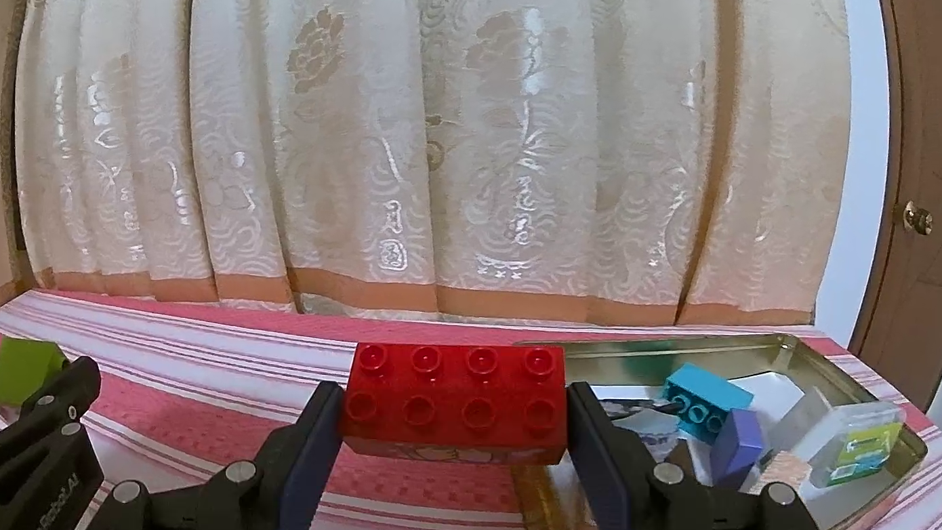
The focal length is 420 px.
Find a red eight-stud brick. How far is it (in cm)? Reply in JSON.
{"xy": [453, 397], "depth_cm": 10.7}
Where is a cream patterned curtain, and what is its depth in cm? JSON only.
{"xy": [446, 85], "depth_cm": 35.1}
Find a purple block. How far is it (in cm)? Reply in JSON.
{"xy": [742, 441], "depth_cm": 18.1}
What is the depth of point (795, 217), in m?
0.37
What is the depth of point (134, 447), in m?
0.20
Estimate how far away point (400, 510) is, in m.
0.20
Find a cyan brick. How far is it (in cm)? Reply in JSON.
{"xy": [705, 400], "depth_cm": 23.9}
